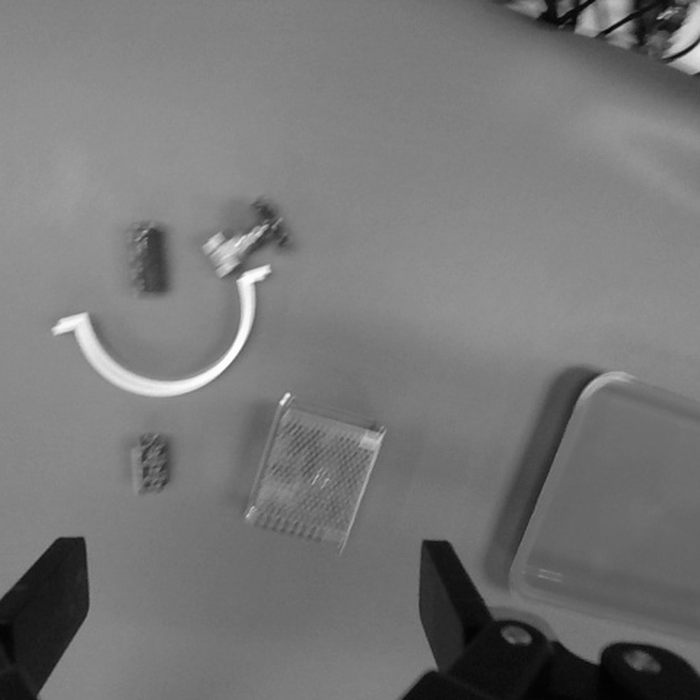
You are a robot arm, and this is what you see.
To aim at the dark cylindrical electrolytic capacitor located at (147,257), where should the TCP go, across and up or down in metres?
The offset is 0.119 m left and 0.121 m up.

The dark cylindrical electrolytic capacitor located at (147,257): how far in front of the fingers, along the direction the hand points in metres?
The dark cylindrical electrolytic capacitor located at (147,257) is 0.364 m ahead.

